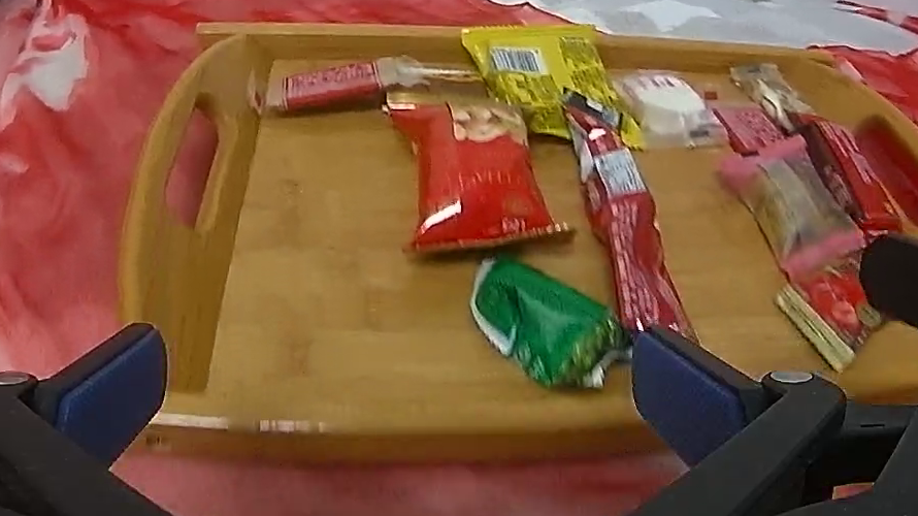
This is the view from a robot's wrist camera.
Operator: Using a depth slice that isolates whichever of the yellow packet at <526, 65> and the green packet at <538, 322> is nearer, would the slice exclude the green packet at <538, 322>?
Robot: no
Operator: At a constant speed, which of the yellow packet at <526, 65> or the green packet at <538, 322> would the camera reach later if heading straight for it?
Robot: the yellow packet
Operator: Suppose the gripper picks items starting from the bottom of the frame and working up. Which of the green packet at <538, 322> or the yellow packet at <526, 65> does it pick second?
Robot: the yellow packet
